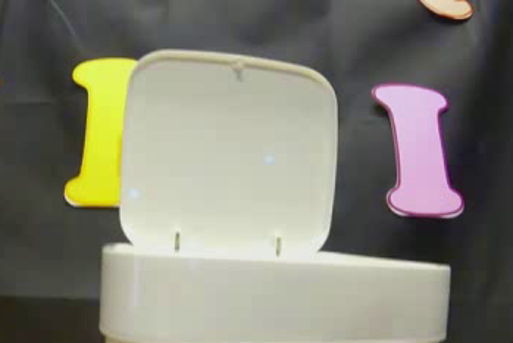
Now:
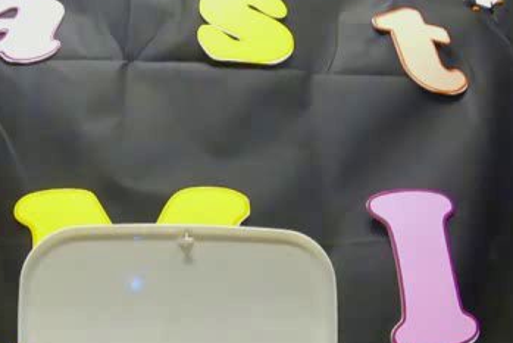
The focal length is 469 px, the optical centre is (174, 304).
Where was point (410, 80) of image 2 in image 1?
[420, 3]
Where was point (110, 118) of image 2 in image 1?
[157, 9]
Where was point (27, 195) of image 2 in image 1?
[85, 62]
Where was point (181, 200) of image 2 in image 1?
hidden
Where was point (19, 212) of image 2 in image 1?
[78, 76]
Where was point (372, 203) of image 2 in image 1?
[377, 91]
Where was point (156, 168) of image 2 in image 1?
hidden
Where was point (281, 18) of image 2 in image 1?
out of view
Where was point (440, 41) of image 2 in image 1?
out of view
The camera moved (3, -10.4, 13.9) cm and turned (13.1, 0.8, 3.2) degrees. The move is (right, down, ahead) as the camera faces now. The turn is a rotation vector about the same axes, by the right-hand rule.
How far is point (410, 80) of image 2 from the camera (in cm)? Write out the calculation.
Match in image 1: (420, 3)
Lens distortion: too large to triangulate
Depth by eye ≈ 78.1 cm
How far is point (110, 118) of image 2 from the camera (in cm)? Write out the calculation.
Match in image 1: (157, 9)
Lens distortion: too large to triangulate
Depth by eye ≈ 74.8 cm
